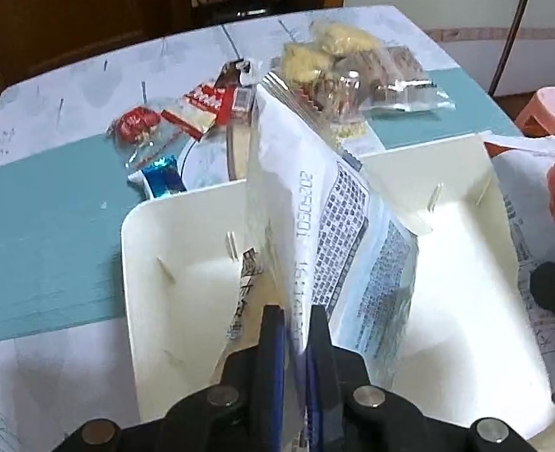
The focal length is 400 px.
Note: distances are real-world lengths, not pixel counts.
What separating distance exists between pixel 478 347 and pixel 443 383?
42 mm

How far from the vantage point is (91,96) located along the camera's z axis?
0.461 metres

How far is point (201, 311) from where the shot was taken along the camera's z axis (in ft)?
0.974

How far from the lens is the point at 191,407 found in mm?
74

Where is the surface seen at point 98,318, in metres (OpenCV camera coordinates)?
(-0.146, 0.075, 0.296)

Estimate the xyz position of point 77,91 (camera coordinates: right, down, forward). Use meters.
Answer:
(-0.272, -0.181, 0.471)

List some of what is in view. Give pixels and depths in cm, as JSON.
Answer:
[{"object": "blue-and-white packet", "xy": [340, 232], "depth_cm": 13.4}, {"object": "white tray", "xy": [172, 270], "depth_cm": 30.1}]

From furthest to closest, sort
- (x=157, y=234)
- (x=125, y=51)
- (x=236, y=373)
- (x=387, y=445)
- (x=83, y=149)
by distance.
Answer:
(x=125, y=51)
(x=83, y=149)
(x=157, y=234)
(x=236, y=373)
(x=387, y=445)

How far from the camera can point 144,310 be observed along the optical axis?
23.3cm

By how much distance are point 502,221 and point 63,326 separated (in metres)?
0.391

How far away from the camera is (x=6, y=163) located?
15.80 inches

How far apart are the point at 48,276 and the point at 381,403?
0.333 meters

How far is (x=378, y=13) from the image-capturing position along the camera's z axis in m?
0.567

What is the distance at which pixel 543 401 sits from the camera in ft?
0.784

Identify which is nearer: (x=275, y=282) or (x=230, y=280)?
(x=275, y=282)

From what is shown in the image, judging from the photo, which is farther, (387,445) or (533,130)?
(533,130)

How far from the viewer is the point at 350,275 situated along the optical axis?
137mm

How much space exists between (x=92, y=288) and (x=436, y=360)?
282 mm
